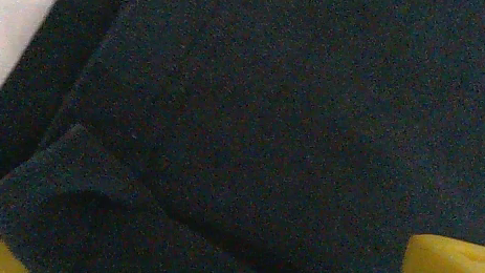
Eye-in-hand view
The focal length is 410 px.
Quick check: fingertips to the fabric at 282,79, along the approach axis, how far? Reply in plain English.
=> 2.9 centimetres in the pointing direction.
camera image wise should i go up or down to be aiming at the fabric at 282,79
Reply in plain English.
=> It's up.
Relative to my fingertips, how far to the side is the fabric at 282,79? Reply in plain English.
=> Close to 1.8 centimetres to the right.
